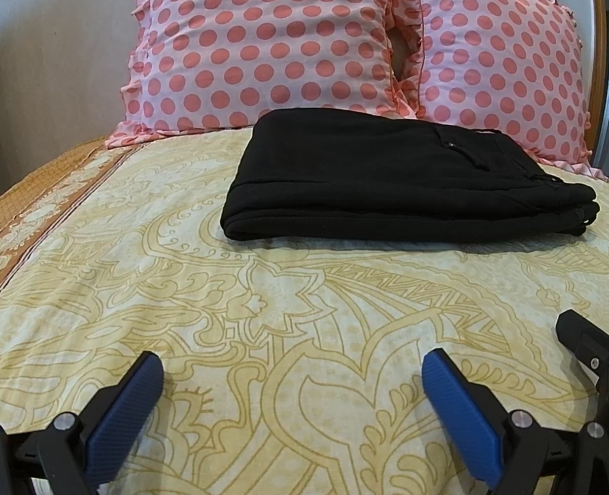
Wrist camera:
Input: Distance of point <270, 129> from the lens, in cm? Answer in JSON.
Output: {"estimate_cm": 28.5}
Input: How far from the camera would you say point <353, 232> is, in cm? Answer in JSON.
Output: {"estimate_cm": 17.9}
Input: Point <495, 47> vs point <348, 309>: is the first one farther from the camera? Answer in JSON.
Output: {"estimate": true}
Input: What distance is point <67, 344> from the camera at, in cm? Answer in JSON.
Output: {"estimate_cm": 11.3}
